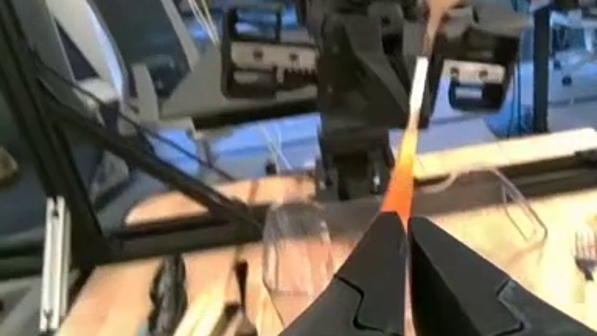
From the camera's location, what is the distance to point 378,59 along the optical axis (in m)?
0.262

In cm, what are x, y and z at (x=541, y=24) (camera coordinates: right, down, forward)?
(121.5, -71.9, 234.7)

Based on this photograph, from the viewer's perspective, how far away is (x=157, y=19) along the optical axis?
204.7 cm

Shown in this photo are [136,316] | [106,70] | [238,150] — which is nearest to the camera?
[136,316]

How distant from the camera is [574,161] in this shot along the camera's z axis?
2.215 ft

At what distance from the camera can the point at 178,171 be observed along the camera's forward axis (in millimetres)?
652

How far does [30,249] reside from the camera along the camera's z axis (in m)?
0.753

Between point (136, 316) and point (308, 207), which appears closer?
point (136, 316)

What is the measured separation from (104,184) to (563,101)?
261.8 cm

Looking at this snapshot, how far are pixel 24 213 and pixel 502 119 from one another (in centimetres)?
236.8

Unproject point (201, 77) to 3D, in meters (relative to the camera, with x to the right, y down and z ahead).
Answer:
(-0.229, -0.222, 1.254)

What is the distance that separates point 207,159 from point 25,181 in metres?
1.069

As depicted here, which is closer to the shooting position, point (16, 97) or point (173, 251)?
point (16, 97)

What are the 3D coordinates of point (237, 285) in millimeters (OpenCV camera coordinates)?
(-69, 137, 610)

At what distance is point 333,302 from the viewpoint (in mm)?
68

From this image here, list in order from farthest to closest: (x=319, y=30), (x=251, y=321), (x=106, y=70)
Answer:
(x=106, y=70), (x=251, y=321), (x=319, y=30)

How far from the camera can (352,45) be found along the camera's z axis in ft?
0.884

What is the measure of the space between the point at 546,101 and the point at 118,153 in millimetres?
2489

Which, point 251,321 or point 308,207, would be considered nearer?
point 251,321

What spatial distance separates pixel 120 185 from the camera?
6.316 ft

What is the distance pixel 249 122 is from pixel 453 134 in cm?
197.1

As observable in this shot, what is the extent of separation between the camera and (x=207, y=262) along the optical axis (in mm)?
666

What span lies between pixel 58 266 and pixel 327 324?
65.9 centimetres
